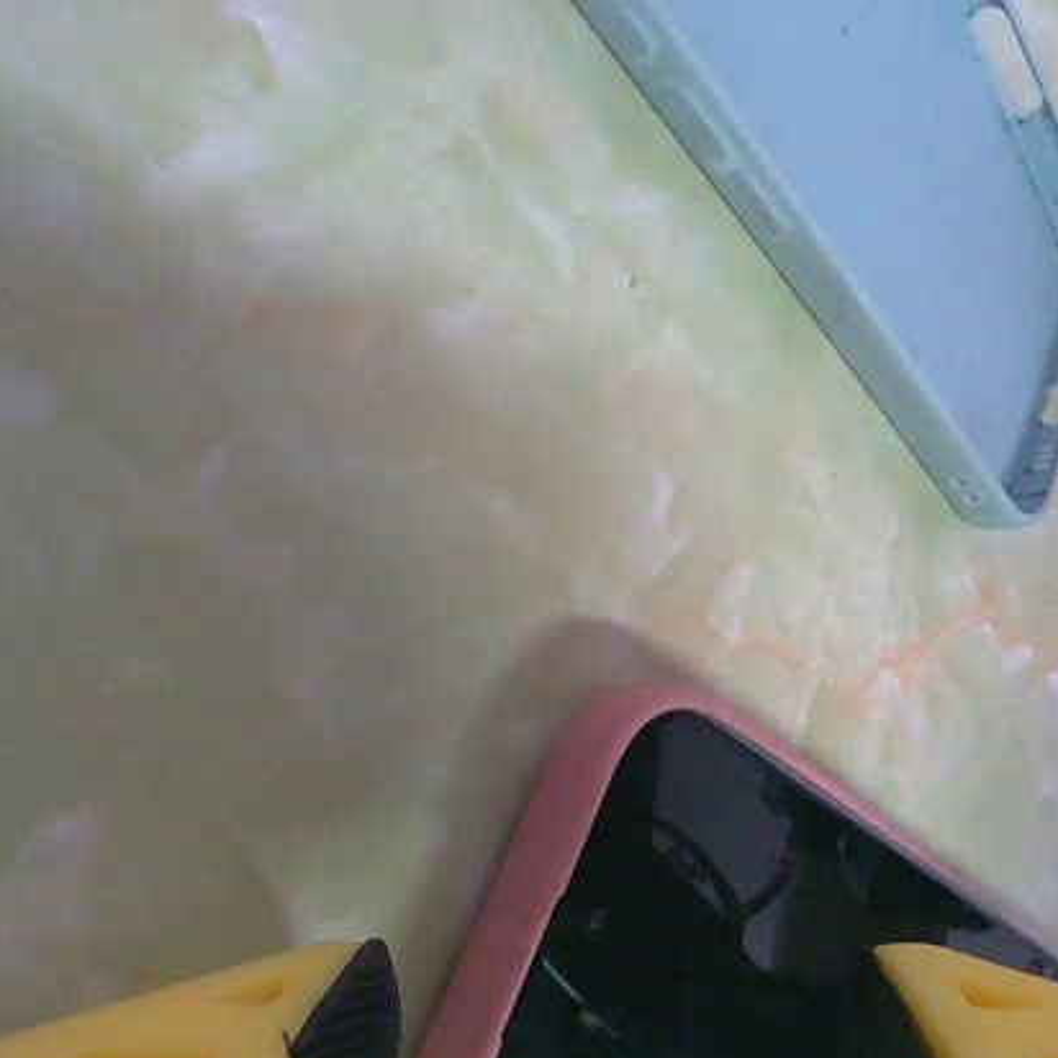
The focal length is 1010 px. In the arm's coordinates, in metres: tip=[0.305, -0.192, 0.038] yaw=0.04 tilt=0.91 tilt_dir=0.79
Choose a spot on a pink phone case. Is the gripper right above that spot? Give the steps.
Pink phone case: pixel (522, 900)
Spot straight below the gripper: (535, 906)
Gap right in the image ~ 0.001 m
Gap up in the image ~ 0.000 m
Image right, in the arm's axes = (cos(yaw), sin(yaw)) = (cos(0.04), sin(0.04)) = (0.999, 0.040)
Image up, in the arm's axes = (-sin(yaw), cos(yaw)) = (-0.040, 0.999)
Move = gap right * image right + gap up * image up = 0.001 * (0.999, 0.040) + 0.000 * (-0.040, 0.999) = (0.001, 0.000) m
Target = tip + move = (0.305, -0.192) + (0.001, 0.000) = (0.306, -0.192) m
Distance to move = sqrt(0.001**2 + 0.000**2) = 0.001 m
Lined up (within 0.02 m)? 0.001 < 0.02, so yes
